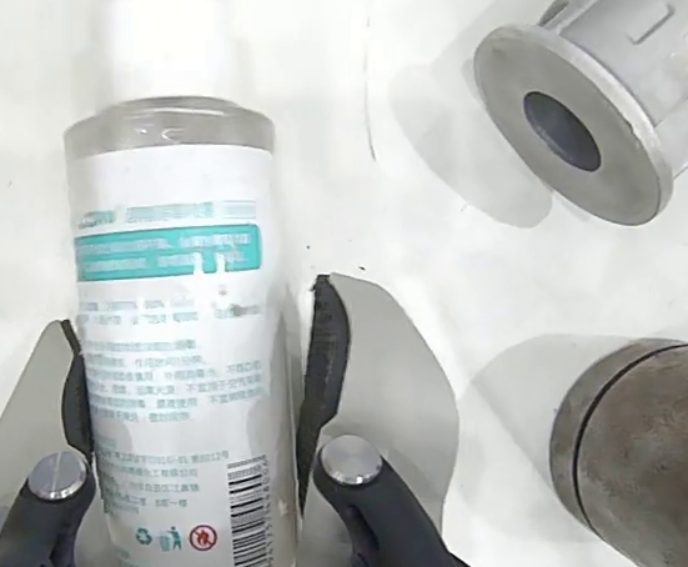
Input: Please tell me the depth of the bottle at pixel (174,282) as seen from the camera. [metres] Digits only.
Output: 0.094
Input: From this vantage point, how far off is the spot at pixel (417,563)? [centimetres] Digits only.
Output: 7.4
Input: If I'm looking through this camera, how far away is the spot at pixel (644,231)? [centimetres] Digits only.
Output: 15.0
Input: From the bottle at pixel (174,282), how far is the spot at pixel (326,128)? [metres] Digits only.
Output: 0.058
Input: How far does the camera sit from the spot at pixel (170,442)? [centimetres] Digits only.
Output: 9.5
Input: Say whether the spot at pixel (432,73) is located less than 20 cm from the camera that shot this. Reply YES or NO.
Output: YES
